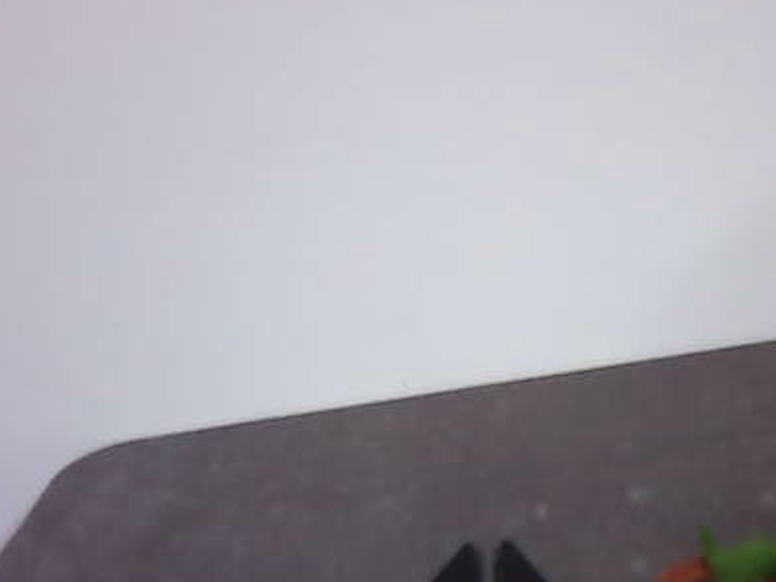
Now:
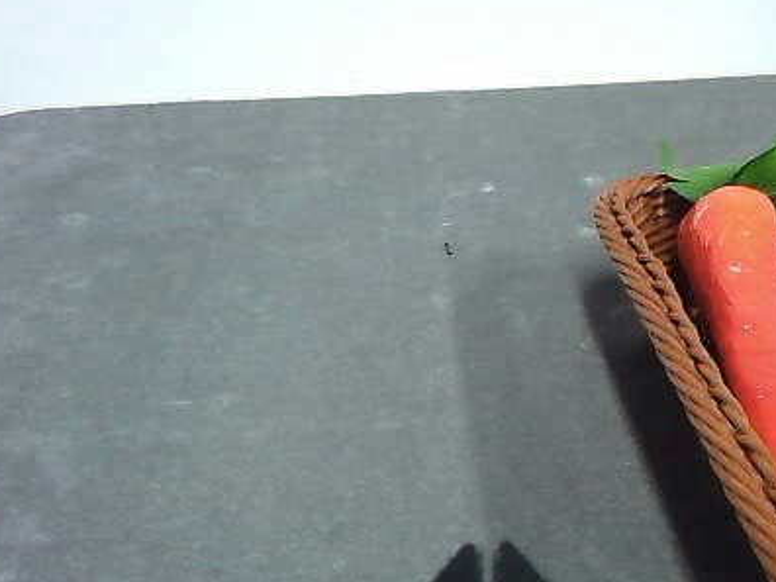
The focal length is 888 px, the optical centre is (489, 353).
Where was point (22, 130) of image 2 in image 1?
[113, 469]
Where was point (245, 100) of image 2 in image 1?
[310, 413]
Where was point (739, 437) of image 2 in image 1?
out of view
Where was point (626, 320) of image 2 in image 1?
out of view
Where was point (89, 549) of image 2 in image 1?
out of view
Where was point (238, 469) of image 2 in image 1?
out of view
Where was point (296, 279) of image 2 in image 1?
out of view
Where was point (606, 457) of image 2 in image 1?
out of view
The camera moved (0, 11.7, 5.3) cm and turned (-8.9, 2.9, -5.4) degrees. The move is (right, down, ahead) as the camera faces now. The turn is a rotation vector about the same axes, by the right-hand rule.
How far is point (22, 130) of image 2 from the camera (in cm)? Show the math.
Same point in image 1: (113, 469)
Lens distortion: small
Without the rotation = (113, 469) rotated by (8.9, -2.9, 5.4) degrees = (58, 293)
Disparity in y = 293 − 130 = 163 px
Pixels from centre = 293 − 353 = -60 px
Depth = (focal length × move down − pixels from centre × move ahead) ÷ disparity = (888 × 11.7 − (-60) × 5.3) ÷ 163 = (10389.6 − (-318)) ÷ 163 = 10707.6 ÷ 163 = 65.7 cm
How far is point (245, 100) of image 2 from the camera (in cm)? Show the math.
Same point in image 1: (310, 413)
Lens distortion: small
Without the rotation = (310, 413) rotated by (8.9, -2.9, 5.4) degrees = (264, 255)
Disparity in y = 255 − 100 = 155 px
Pixels from centre = 255 − 353 = -98 px
Depth = (focal length × move down − pixels from centre × move ahead) ÷ disparity = (888 × 11.7 − (-98) × 5.3) ÷ 155 = (10389.6 − (-519.4)) ÷ 155 = 10909 ÷ 155 = 70.4 cm
